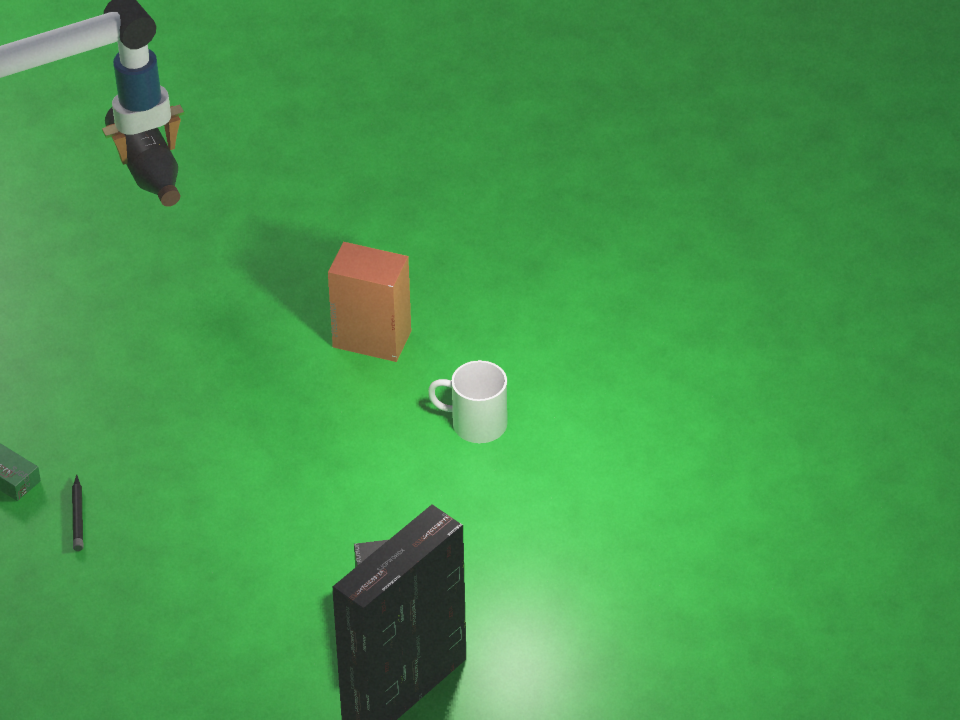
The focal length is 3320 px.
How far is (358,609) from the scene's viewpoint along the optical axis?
4.241m

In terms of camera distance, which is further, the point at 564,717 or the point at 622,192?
the point at 622,192

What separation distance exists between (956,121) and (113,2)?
4.582 feet

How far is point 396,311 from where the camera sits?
4.849m

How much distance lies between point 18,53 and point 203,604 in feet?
2.652

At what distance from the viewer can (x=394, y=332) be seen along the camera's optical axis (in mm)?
4870

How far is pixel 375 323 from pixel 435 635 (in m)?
0.622

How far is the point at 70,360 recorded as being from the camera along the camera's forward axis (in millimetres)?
4927

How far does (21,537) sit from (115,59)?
0.698 meters

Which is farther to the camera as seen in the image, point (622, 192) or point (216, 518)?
point (622, 192)

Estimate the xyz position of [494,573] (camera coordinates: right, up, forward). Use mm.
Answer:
(20, -298, 4632)

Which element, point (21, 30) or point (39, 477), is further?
point (21, 30)

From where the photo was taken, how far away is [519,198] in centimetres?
515.5

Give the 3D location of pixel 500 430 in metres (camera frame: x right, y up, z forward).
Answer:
(0.030, -0.102, 4.802)

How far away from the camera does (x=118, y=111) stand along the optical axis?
4.807 m

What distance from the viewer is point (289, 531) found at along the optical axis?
15.388 ft

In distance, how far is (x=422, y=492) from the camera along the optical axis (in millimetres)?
4738
